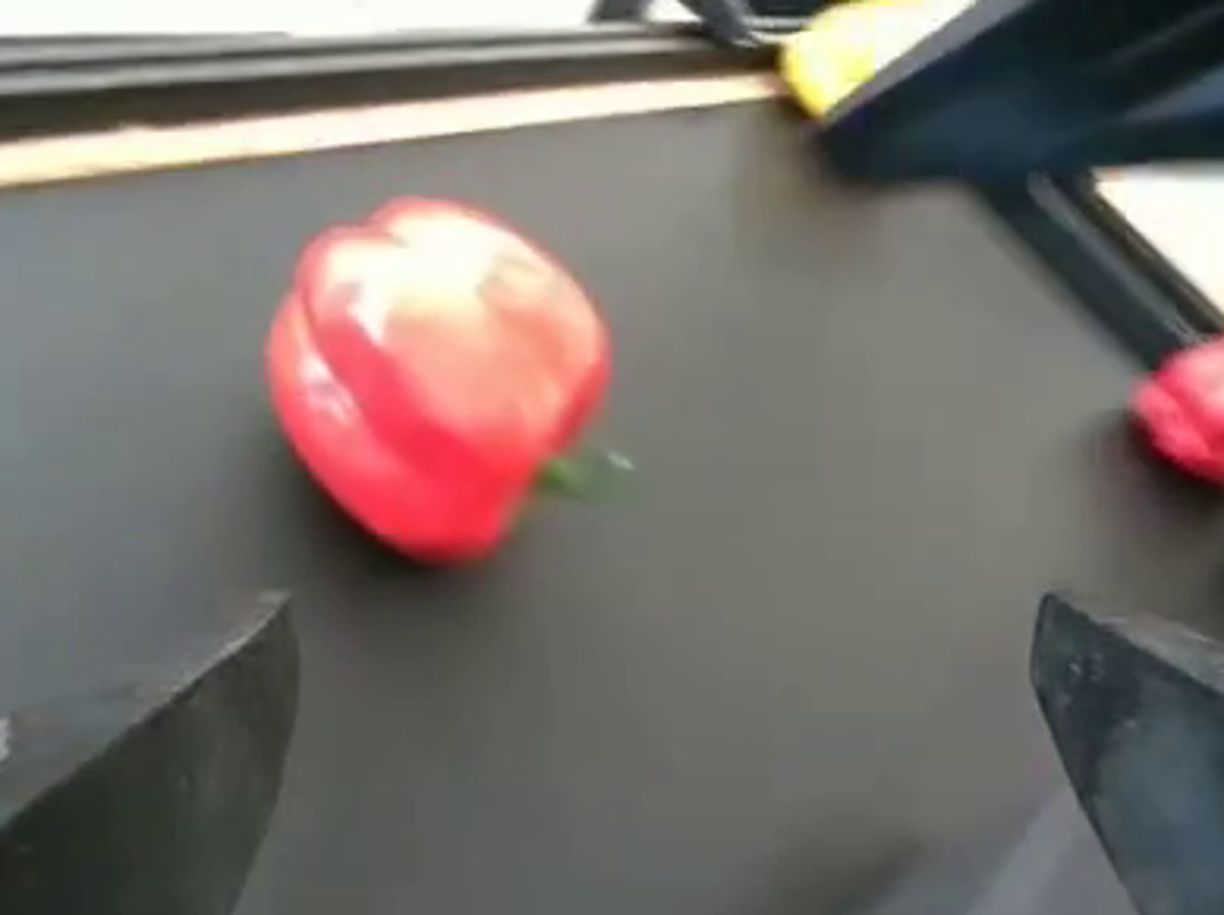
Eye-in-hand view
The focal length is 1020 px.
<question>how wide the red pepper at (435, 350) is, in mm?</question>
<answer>79</answer>
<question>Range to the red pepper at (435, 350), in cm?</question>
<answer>23.7</answer>
